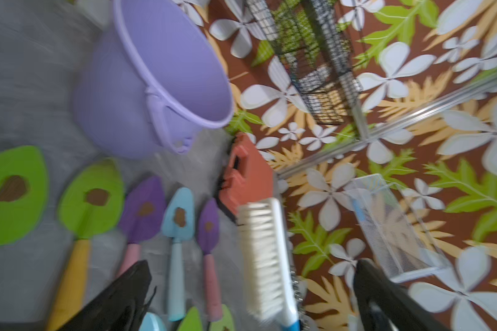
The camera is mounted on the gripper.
Determine whether the white-headed brush at (263, 255) is within 40 millimeters of the end-effector fingertips.
no

